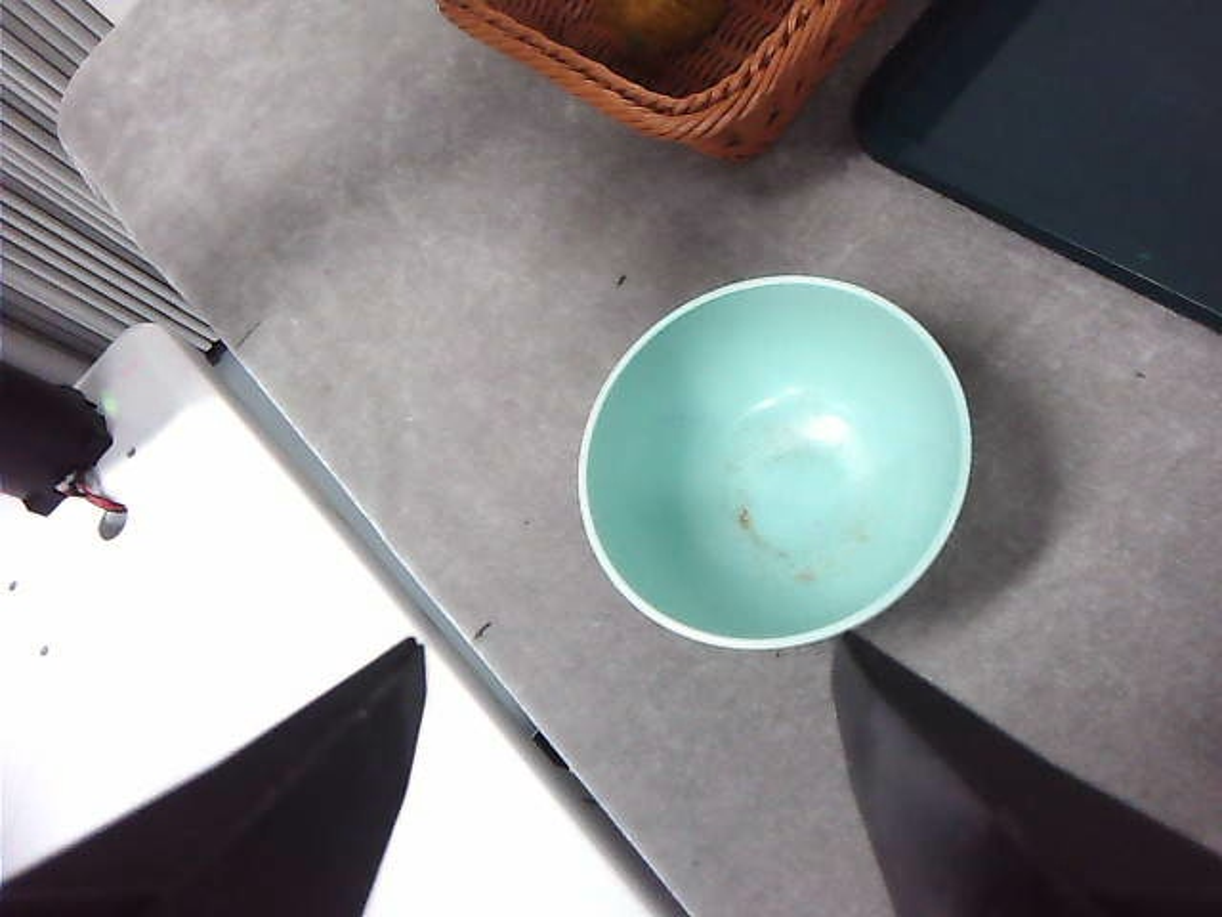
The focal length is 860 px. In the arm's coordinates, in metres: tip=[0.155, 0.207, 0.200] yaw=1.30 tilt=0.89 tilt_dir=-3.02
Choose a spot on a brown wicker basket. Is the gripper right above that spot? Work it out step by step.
Brown wicker basket: pixel (728, 96)
Where the gripper would land: (864, 769)
Gap right in the image ≈ -0.010 m
Gap up in the image ≈ 0.217 m
Image right, in the arm's axes = (cos(yaw), sin(yaw)) = (cos(1.30), sin(1.30)) = (0.267, 0.964)
Image up, in the arm's axes = (-sin(yaw), cos(yaw)) = (-0.964, 0.267)
Move = gap right × image right + gap up × image up = -0.010 × (0.267, 0.964) + 0.217 × (-0.964, 0.267) = (-0.212, 0.048) m
Target = tip + move = (0.155, 0.207) + (-0.212, 0.048) = (-0.057, 0.255) m
Distance to move = √((-0.212)² + 0.048²) = 0.217 m
Lined up (within 0.02 m)? 0.217 ≥ 0.02, so no
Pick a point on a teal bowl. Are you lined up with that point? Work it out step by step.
Teal bowl: pixel (778, 440)
Where the gripper would land: (864, 769)
Gap right in the image ≈ -0.017 m
Gap up in the image ≈ 0.113 m
Image right, in the arm's axes = (cos(yaw), sin(yaw)) = (cos(1.30), sin(1.30)) = (0.267, 0.964)
Image up, in the arm's axes = (-sin(yaw), cos(yaw)) = (-0.964, 0.267)
Move = gap right × image right + gap up × image up = -0.017 × (0.267, 0.964) + 0.113 × (-0.964, 0.267) = (-0.113, 0.014) m
Target = tip + move = (0.155, 0.207) + (-0.113, 0.014) = (0.042, 0.221) m
Distance to move = √((-0.113)² + 0.014²) = 0.114 m
Lined up (within 0.02 m)? 0.114 ≥ 0.02, so no
